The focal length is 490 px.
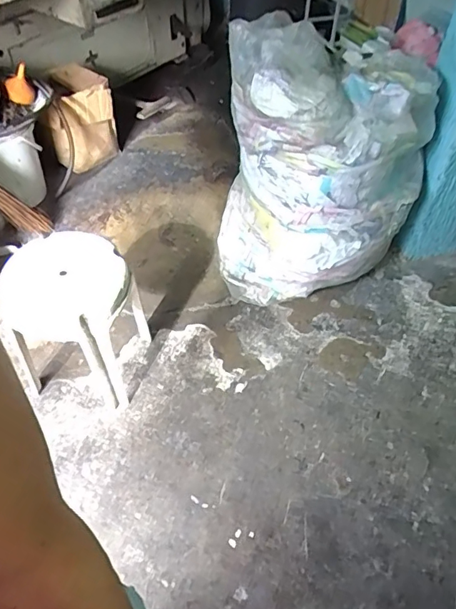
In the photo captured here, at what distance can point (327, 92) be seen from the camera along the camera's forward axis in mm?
1485

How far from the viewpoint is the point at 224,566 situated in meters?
1.277

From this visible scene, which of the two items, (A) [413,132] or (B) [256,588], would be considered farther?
(A) [413,132]

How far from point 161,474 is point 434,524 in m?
0.778

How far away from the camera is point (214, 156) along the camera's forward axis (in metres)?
2.538

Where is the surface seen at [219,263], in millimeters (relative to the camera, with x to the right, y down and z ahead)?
(-36, -169, 2014)

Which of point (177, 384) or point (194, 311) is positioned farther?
point (194, 311)

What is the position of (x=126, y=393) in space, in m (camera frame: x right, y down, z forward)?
(-0.329, 0.286, 1.588)

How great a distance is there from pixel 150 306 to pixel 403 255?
3.518 feet

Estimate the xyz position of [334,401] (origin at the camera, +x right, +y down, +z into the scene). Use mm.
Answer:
(350, 318, 1609)

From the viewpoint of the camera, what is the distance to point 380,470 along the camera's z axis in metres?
1.464

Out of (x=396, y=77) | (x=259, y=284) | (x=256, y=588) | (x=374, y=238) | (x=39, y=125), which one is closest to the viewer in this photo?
(x=256, y=588)

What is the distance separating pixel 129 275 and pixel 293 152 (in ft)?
2.175

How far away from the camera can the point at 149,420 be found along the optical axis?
155.4 cm

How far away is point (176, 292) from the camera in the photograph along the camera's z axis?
1.875 meters

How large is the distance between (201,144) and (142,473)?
1.840 meters

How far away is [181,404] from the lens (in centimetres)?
159.1

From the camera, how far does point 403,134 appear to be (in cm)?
159.0

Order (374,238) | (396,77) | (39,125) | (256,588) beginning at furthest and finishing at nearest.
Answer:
(39,125) > (374,238) > (396,77) > (256,588)

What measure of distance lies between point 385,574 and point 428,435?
0.451 metres

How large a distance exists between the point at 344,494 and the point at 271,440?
260 mm

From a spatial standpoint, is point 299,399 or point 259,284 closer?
point 299,399

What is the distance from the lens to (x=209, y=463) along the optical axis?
4.790 ft
